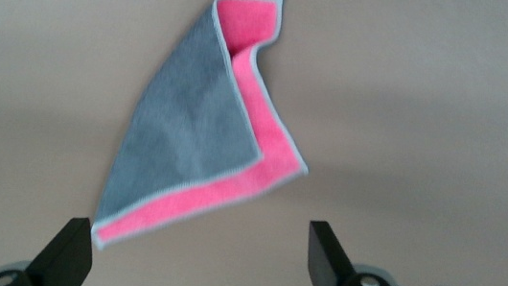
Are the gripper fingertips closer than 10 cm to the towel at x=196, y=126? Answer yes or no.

No

